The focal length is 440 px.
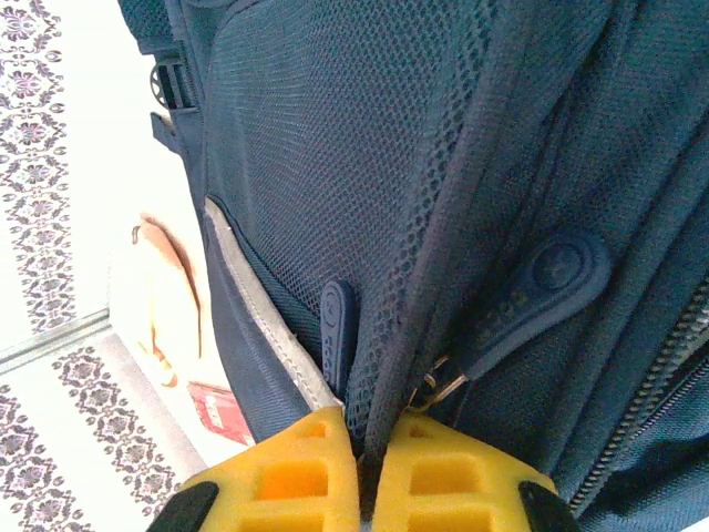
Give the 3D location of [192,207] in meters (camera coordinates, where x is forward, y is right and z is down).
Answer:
(0.429, -0.160, -0.062)

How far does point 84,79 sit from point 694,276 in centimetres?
53.4

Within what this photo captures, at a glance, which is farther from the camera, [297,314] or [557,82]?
[297,314]

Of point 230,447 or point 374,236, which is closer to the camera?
point 374,236

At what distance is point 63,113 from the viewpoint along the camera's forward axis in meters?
0.456

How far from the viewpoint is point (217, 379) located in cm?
55.1

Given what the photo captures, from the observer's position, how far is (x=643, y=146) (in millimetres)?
68

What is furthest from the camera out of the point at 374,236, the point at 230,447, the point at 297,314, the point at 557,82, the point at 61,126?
the point at 230,447

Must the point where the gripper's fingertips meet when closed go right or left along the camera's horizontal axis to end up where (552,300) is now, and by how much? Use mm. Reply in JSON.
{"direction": "right", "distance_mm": 32}

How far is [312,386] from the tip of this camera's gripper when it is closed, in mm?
16

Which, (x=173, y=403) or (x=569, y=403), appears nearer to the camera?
(x=569, y=403)

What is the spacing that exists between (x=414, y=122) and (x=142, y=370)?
86.5 cm

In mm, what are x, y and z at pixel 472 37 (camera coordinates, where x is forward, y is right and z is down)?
(62, 17, -34)

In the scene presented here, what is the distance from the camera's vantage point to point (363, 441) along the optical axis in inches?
2.99

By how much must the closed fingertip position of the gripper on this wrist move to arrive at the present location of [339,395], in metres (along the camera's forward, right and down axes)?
(0.002, -0.004, -0.008)

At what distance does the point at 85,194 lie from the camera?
1.842 feet

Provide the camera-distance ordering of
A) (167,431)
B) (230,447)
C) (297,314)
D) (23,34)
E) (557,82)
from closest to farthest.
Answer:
(557,82), (297,314), (23,34), (230,447), (167,431)

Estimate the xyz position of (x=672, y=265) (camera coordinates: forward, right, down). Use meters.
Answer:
(0.072, 0.053, -0.001)

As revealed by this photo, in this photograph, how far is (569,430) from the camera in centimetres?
8.2

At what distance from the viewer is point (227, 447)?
62.0 centimetres

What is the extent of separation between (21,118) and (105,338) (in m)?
0.493

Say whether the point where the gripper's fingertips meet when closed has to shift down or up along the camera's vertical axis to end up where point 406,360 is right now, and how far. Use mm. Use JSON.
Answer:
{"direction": "up", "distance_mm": 20}

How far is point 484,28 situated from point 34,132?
1.772 feet

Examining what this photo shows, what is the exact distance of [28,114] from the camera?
43.3cm

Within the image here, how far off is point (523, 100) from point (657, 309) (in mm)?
43

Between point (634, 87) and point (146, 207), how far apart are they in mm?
518

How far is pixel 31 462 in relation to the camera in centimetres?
67.2
